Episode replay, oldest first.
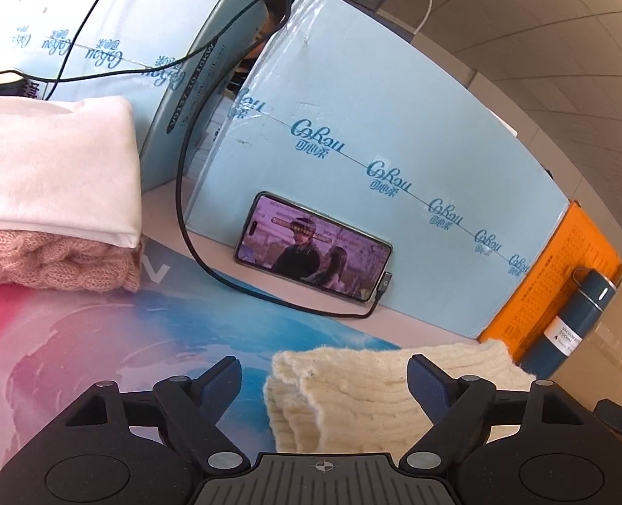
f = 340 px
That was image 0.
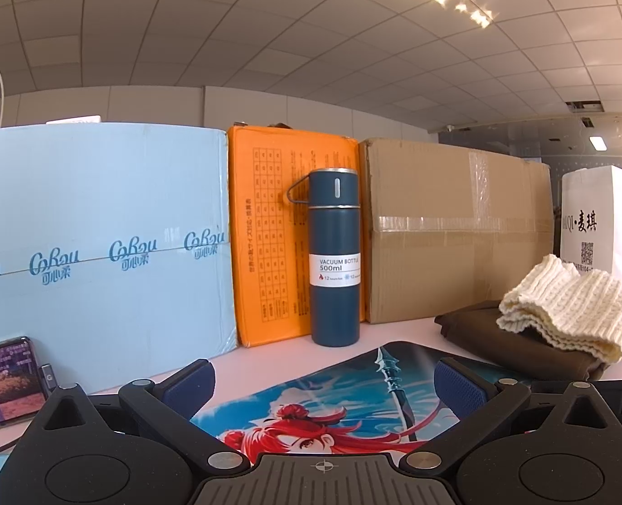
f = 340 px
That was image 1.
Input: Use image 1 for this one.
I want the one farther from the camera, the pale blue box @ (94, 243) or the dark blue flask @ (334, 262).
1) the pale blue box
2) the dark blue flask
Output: 2) the dark blue flask
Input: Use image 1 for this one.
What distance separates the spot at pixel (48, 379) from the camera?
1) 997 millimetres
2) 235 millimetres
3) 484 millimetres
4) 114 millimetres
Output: 2) 235 millimetres
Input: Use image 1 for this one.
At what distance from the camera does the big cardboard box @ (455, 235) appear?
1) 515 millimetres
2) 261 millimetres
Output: 1) 515 millimetres
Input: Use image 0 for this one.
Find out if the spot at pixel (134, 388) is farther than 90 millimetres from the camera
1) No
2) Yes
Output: 2) Yes
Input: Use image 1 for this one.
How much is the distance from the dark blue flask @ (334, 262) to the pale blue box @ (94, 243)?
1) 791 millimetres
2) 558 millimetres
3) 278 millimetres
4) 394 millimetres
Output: 3) 278 millimetres
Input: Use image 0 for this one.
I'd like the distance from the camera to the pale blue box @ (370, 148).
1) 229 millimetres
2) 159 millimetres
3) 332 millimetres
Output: 3) 332 millimetres
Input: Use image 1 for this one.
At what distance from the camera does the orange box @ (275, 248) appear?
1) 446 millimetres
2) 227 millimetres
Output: 1) 446 millimetres
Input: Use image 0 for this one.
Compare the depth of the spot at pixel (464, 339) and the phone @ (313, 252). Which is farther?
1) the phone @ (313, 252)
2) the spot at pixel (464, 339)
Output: 2) the spot at pixel (464, 339)
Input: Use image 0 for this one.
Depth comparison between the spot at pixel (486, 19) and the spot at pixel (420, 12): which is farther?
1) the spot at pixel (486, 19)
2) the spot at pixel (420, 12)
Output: 2) the spot at pixel (420, 12)
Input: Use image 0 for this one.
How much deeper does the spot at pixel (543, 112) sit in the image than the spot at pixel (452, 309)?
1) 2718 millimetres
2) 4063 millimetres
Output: 1) 2718 millimetres
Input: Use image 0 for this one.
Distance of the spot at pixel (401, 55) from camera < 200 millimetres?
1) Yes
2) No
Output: 2) No
